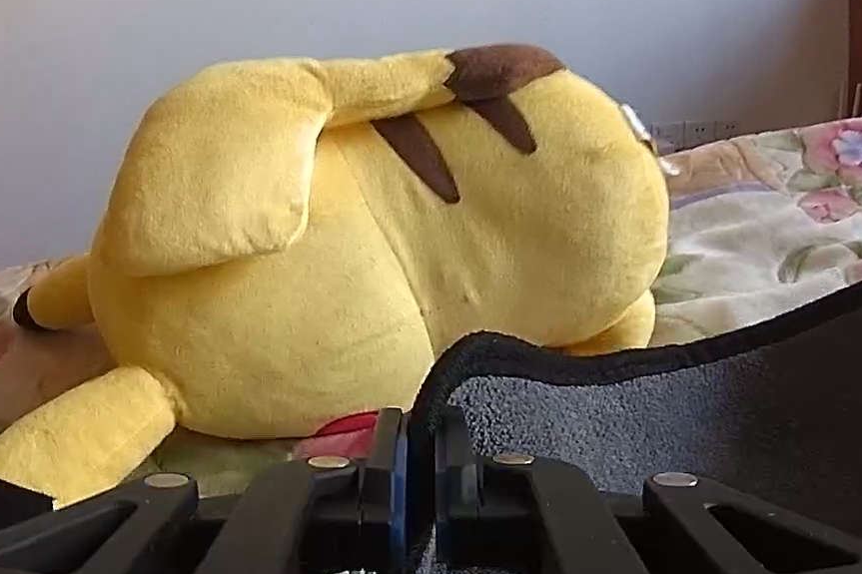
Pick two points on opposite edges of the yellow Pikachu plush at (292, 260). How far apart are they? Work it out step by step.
Actual size ≈ 22.0 cm
Edge pixels: (236, 62), (337, 418)
Apparent size = √((337 - 236)² + (418 - 62)²) = 370 px
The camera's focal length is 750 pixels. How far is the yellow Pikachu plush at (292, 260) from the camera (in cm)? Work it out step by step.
Distance = focal length × actual size / apparent size = 750 × 22.0 / 370 = 44.6 cm
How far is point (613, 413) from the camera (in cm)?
17.6
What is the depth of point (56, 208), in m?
1.38
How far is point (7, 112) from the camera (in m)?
1.29
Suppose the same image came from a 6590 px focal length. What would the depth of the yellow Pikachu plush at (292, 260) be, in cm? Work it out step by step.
Distance = focal length × actual size / apparent size = 6590 × 22.0 / 370 = 391.8 cm
